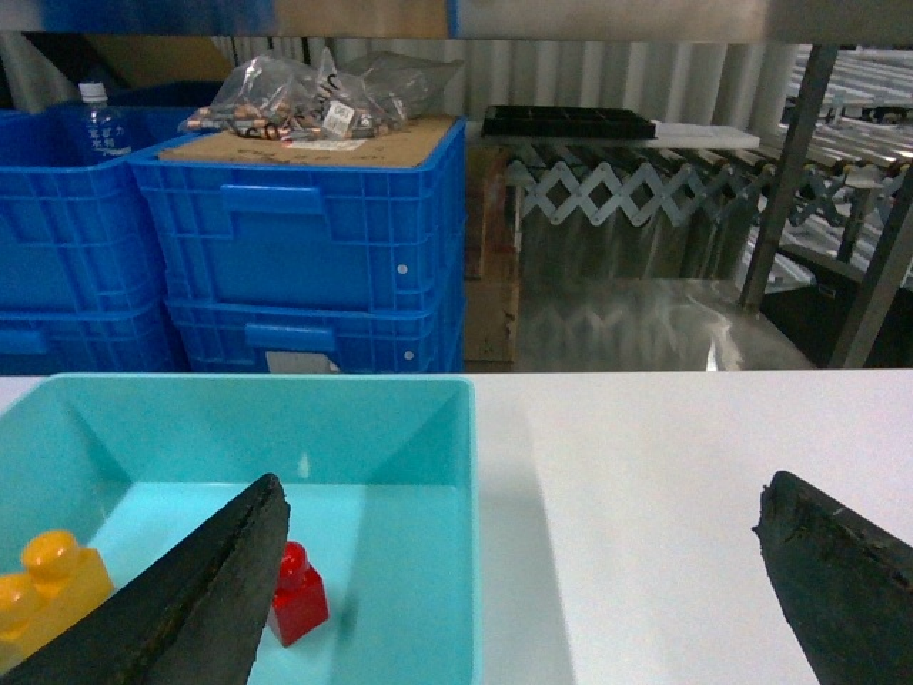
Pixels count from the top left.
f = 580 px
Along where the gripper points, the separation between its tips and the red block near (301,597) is 14 centimeters.
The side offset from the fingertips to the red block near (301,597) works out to 11 centimeters to the left.
